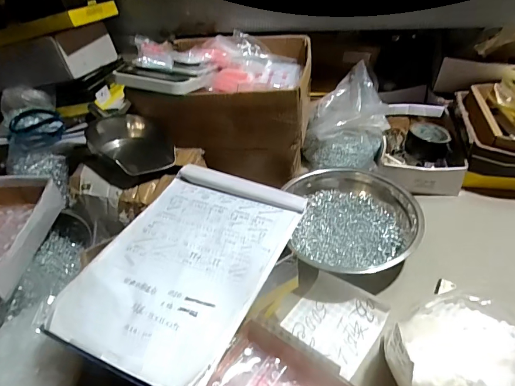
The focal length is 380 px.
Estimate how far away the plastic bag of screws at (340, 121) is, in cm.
84.1
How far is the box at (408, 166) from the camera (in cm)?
83.7
